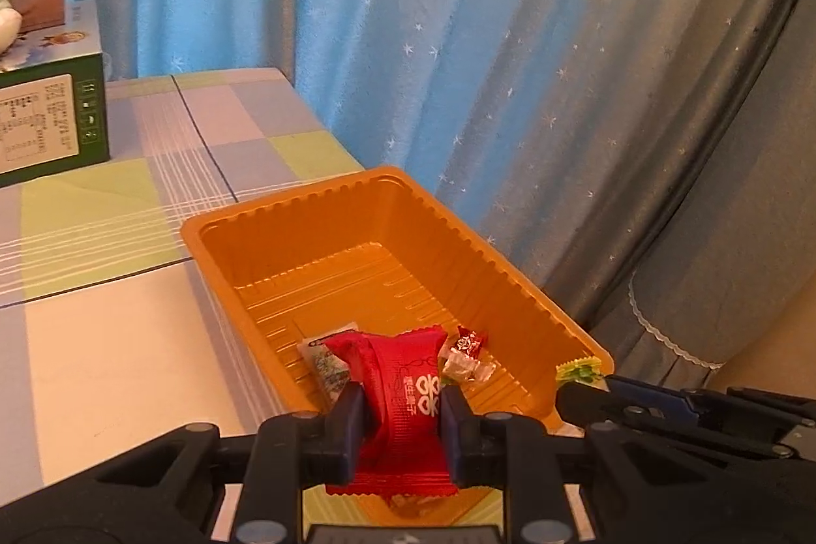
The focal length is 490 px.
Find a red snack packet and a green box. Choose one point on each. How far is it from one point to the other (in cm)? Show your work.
Red snack packet: at (397, 370), depth ≈ 15.3 cm
Green box: at (24, 114), depth ≈ 35.6 cm
Gap in the image plane ≈ 41.9 cm
Depth gap = 35.6 − 15.3 = 20.3 cm
Straight-line distance = √(gap in the image plane² + depth gap²) = √(41.9² + 20.3²) = 46.6 cm
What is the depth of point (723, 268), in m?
0.942
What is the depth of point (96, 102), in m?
0.402
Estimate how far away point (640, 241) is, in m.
1.262
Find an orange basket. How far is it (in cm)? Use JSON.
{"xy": [295, 265], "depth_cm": 41.6}
